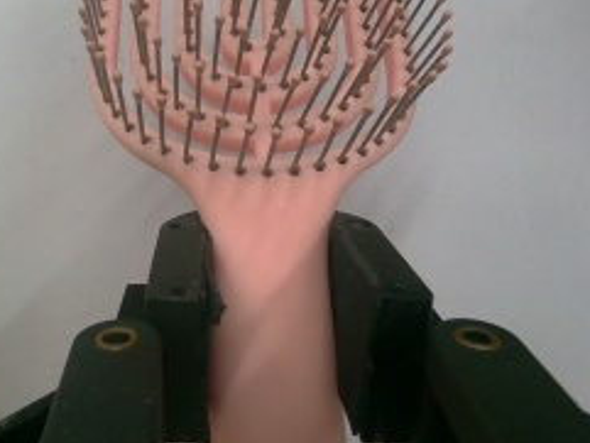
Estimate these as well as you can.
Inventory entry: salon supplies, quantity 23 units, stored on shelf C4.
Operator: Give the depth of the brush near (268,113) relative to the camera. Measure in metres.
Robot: ~0.097 m
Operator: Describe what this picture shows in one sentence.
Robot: A pink hairbrush with thin, ball-tipped bristles has its handle between the dark jaws of a gripper, against a plain pale background.
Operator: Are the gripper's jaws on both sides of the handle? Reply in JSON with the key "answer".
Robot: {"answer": "yes"}
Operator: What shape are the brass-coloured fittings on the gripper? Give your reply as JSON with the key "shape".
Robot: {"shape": "ring"}
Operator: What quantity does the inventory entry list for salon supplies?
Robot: The entry lists 23 units.
